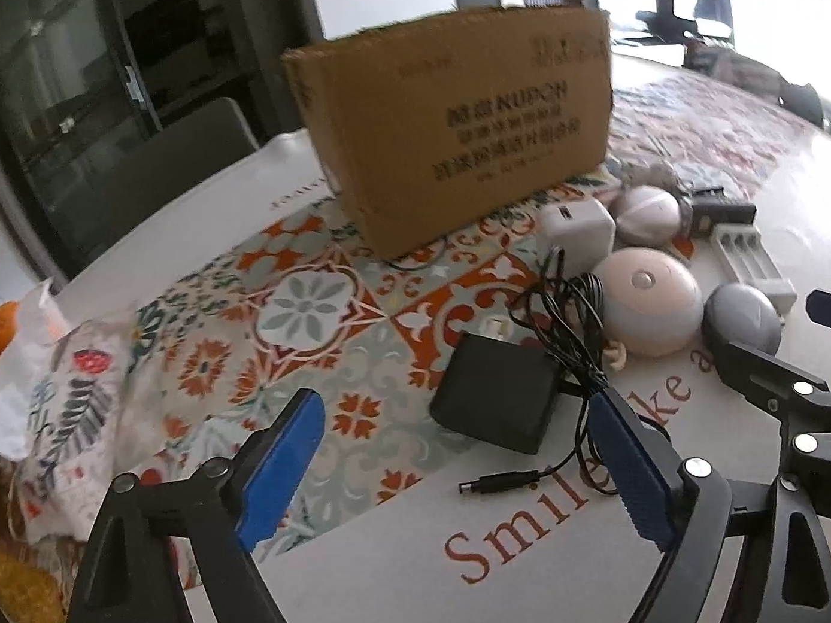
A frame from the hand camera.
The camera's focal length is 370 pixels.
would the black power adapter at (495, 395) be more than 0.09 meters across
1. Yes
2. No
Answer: 2.
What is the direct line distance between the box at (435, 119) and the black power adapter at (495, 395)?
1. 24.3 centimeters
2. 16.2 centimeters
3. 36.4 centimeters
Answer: 2.
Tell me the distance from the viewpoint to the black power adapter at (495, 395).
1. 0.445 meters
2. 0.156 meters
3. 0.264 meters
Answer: 2.
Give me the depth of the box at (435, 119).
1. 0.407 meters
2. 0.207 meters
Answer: 2.
